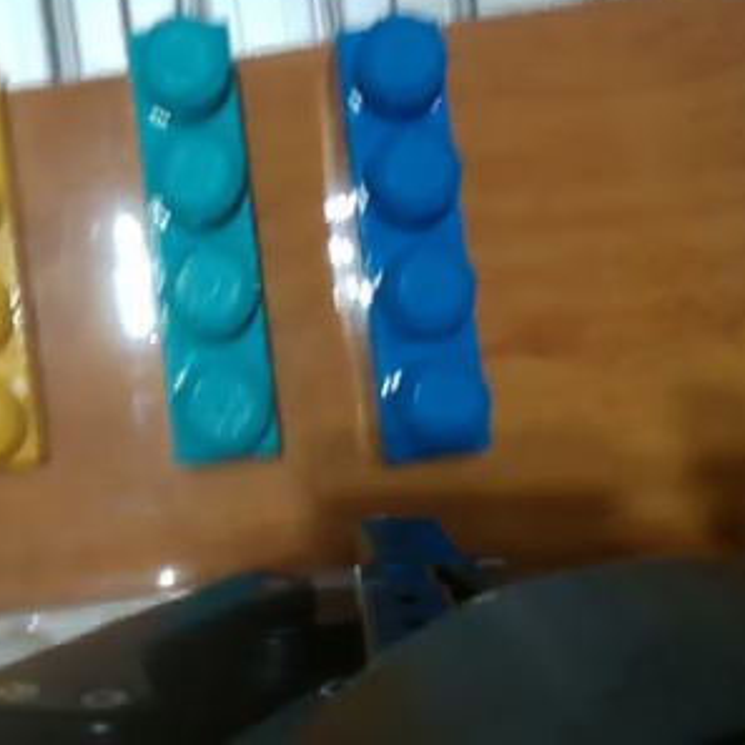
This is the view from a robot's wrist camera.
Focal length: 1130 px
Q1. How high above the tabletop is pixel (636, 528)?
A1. 0mm

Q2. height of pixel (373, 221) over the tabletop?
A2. 38mm

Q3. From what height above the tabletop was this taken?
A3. 369mm

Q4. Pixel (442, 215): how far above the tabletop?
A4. 45mm

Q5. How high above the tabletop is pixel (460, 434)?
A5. 52mm

